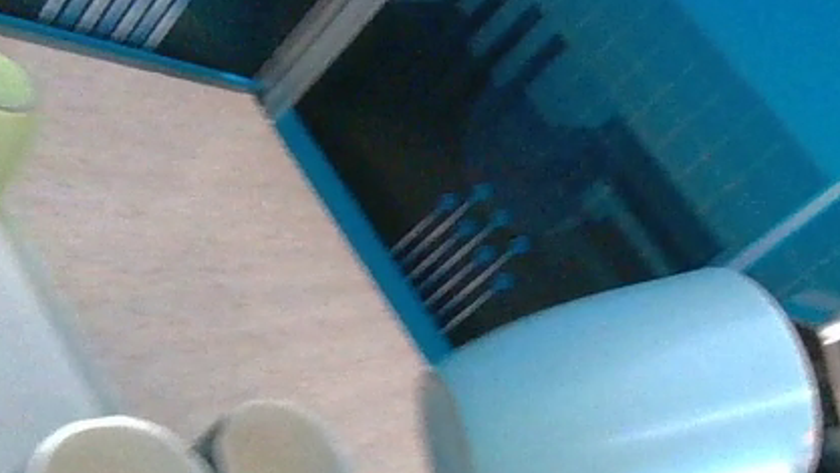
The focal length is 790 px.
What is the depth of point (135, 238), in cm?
59.8
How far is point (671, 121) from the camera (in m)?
0.761
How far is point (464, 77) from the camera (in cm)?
85.4
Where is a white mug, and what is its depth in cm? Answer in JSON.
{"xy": [111, 467], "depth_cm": 36.1}
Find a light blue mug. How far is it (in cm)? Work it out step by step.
Position in the image: (641, 413)
Edge pixels: (434, 466), (811, 371)
Span in the image = √((811 − 434)² + (466 − 371)²) = 389 px
True span ≈ 11.5 cm
Distance = focal length × true span / span in the image = 790 × 11.5 / 389 = 23.4 cm
